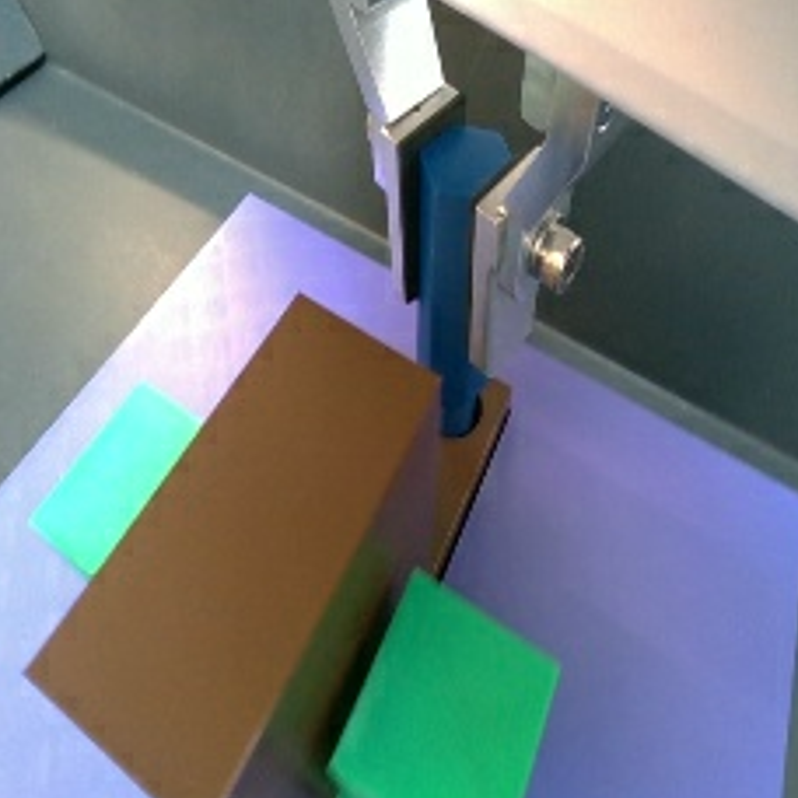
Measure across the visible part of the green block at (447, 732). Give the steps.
Real span ≈ 2.9 cm
Edge pixels: (362, 696), (530, 768)
Apparent span = √((530 − 362)² + (768 − 696)²) = 183 px
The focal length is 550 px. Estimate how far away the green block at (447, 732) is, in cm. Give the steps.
Distance = focal length × real span ÷ apparent span = 550 × 2.9 ÷ 183 = 8.7 cm
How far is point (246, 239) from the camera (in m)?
0.219
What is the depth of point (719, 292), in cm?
23.5
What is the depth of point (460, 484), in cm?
16.3
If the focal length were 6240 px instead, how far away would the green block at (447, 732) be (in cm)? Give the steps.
Distance = focal length × real span ÷ apparent span = 6240 × 2.9 ÷ 183 = 98.9 cm
